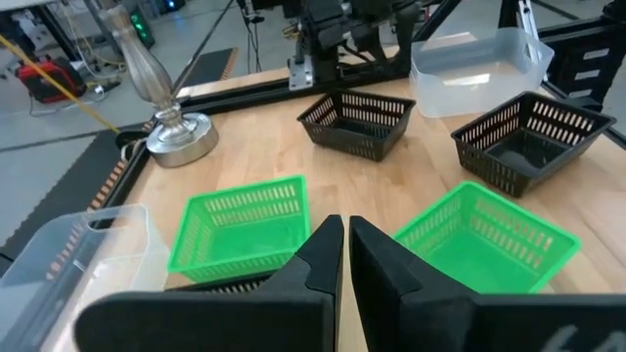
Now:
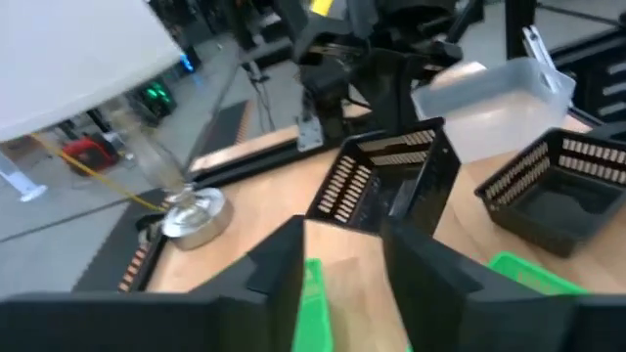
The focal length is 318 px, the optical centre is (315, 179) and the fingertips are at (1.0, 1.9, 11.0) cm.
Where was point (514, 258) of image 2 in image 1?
[477, 186]
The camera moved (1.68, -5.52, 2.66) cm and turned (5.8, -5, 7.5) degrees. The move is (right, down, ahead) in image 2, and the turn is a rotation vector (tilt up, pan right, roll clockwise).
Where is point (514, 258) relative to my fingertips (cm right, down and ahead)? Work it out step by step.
Match in image 1: (477, 186)
Lens distortion: small
Corrected for the turn = (477, 186) rotated by (-5.8, 5, -7.5) degrees = (516, 195)
Parallax in y = 195 − 258 = -63 px
Pixels from centre = 195 − 179 = 16 px
Depth = (focal length × move down − pixels from centre × move ahead) ÷ parallax = (318 × (-5.52) − 16 × 2.66) ÷ (-63) = (-1755.36 − 42.56) ÷ (-63) = -1797.92 ÷ (-63) = 28.5 cm
Right of the camera ≈ 18.0 cm
Down from the camera ≈ 7.2 cm
Offset = (right, down, depth) − fingertips = (18.0, 7.2, 28.5) − (1.0, 1.9, 11.0) = (17.0, 5.3, 17.5) cm
Would closing now pinch that exact spot? no
